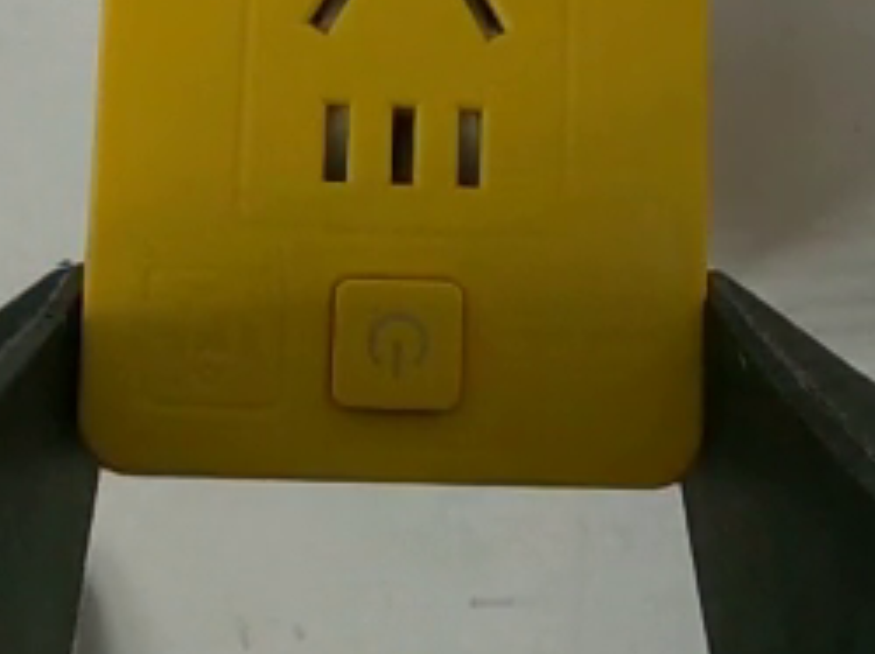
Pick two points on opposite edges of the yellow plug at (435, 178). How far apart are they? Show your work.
Real span ~ 5.5 cm
Opposite edges: (97, 165), (705, 190)
Span in pixels = sqrt((705 - 97)**2 + (190 - 165)**2) = 609 px
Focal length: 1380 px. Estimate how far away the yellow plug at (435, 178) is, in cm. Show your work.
Distance = focal length * real span / span in pixels = 1380 * 5.5 / 609 = 12.5 cm
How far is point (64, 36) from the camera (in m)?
0.265
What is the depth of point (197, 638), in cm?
28.2
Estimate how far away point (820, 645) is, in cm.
9.7
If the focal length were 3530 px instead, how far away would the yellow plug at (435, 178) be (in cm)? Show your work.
Distance = focal length * real span / span in pixels = 3530 * 5.5 / 609 = 31.9 cm
